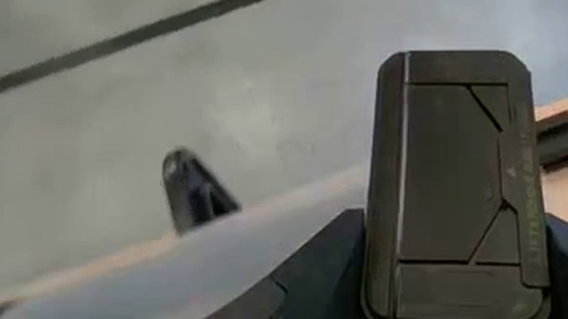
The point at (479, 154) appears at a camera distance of 3.8 in.
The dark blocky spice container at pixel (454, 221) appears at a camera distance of 3.6 in.
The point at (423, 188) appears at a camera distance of 3.7 in.
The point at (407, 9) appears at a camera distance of 59.6 in.
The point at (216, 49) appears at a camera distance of 64.7 in.
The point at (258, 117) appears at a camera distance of 57.7 in.
